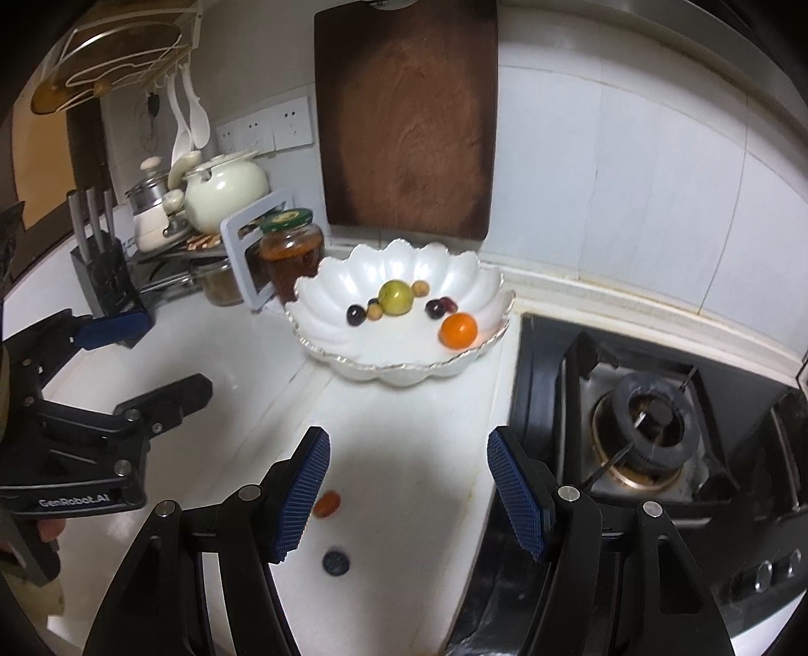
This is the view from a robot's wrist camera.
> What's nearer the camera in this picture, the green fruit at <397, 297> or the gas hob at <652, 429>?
The gas hob
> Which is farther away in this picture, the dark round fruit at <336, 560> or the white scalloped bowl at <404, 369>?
The white scalloped bowl
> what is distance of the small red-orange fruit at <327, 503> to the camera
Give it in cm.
Approx. 23.6 cm
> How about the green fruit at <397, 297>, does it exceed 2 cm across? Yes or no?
Yes
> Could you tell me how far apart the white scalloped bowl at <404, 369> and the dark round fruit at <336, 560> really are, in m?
Approx. 0.175 m
